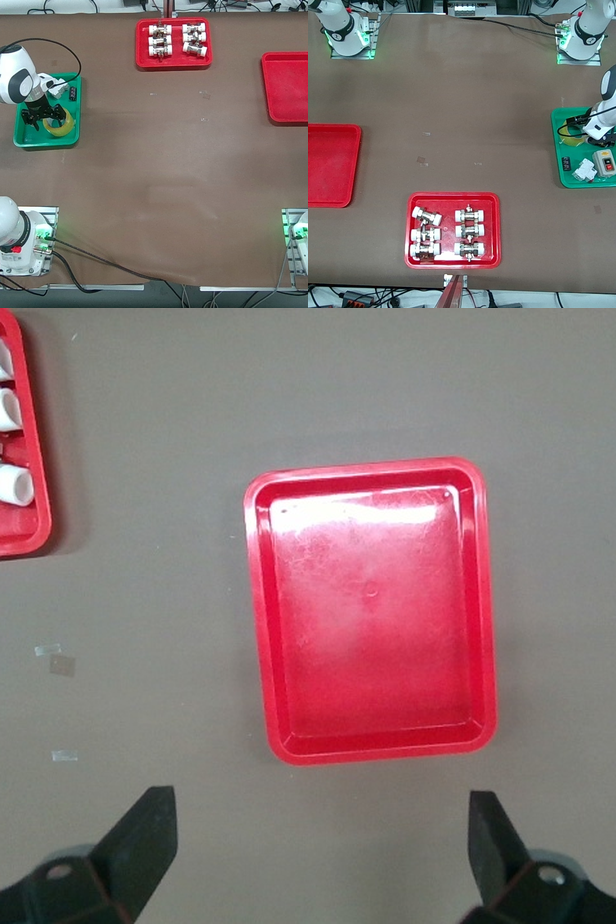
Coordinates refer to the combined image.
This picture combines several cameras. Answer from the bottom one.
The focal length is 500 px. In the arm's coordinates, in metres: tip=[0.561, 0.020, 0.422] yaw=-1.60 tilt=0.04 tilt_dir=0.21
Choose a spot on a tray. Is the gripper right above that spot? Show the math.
Tray: pixel (376, 611)
Where the gripper would land: (350, 641)
Gap right in the image ≈ 0.030 m
Gap up in the image ≈ 0.034 m
Image right, in the arm's axes = (cos(yaw), sin(yaw)) = (cos(-1.60), sin(-1.60)) = (-0.029, -1.000)
Image up, in the arm's axes = (-sin(yaw), cos(yaw)) = (1.000, -0.029)
Move = gap right × image right + gap up × image up = 0.030 × (-0.029, -1.000) + 0.034 × (1.000, -0.029) = (0.033, -0.031) m
Target = tip + move = (0.561, 0.020) + (0.033, -0.031) = (0.594, -0.011) m
Length of the move = √(0.033² + (-0.031)²) = 0.045 m
Lined up (within 0.02 m)? 0.045 ≥ 0.02, so no
